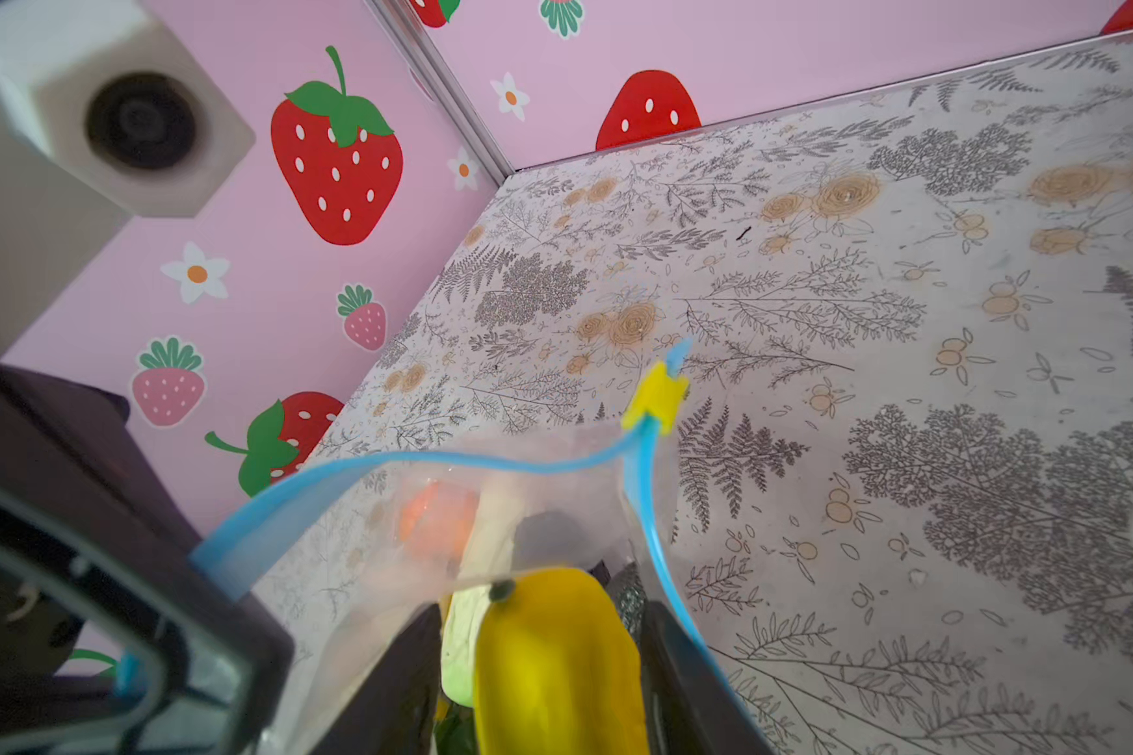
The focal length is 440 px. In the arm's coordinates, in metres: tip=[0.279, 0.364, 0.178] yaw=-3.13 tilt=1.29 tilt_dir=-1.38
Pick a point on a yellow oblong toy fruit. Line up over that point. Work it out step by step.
Yellow oblong toy fruit: at (545, 732)
Spot straight below the gripper: (535, 628)
Gap right in the picture ≈ 0.000 m
Gap up in the picture ≈ -0.016 m
Picture right, in the arm's axes = (cos(yaw), sin(yaw)) = (cos(-3.13), sin(-3.13)) = (-1.000, -0.012)
Picture up, in the arm's axes = (-sin(yaw), cos(yaw)) = (0.012, -1.000)
Move = gap right × picture right + gap up × picture up = 0.000 × (-1.000, -0.012) + (-0.016) × (0.012, -1.000) = (0.000, 0.016) m
New position = tip + move = (0.279, 0.364) + (0.000, 0.016) = (0.279, 0.380) m
Length of the move = √(0.000² + 0.016²) = 0.016 m
Lined up before moving (within 0.02 m)? 0.016 < 0.02, so yes
